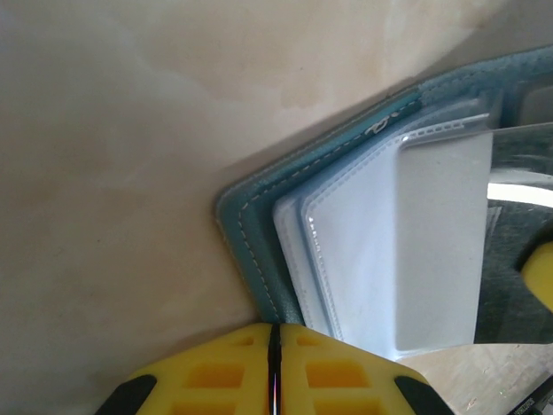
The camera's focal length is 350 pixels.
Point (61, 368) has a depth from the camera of 6.6 centimeters.
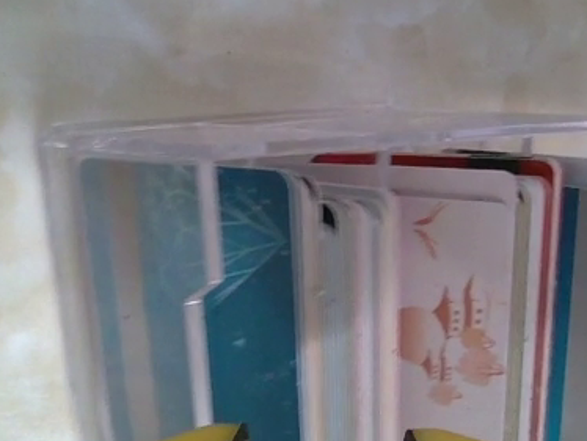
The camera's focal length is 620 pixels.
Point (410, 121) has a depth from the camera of 18.2 centimeters.
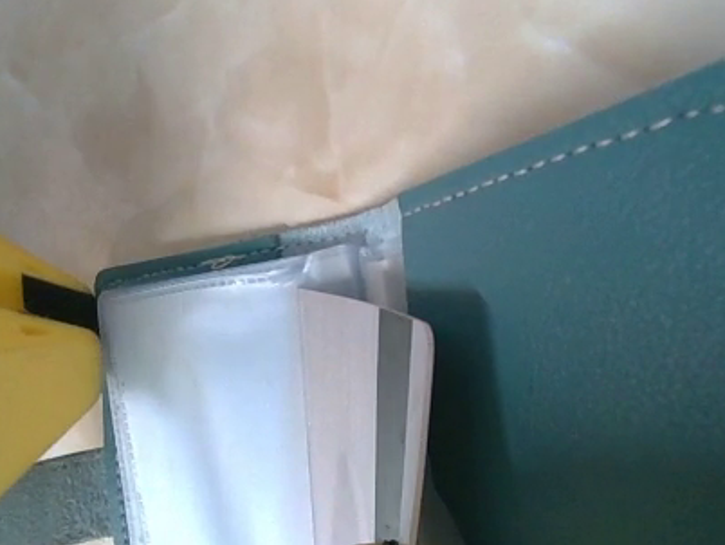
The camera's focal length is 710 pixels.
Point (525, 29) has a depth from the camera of 10.3 centimeters.
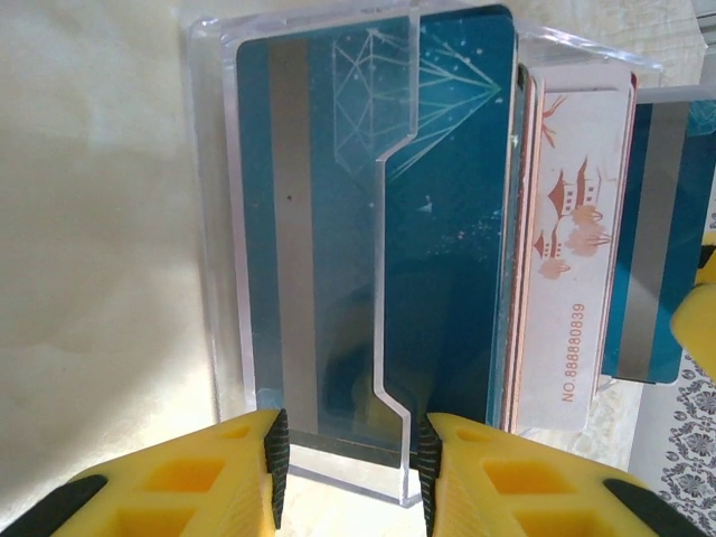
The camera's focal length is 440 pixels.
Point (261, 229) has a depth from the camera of 10.0 centimeters.
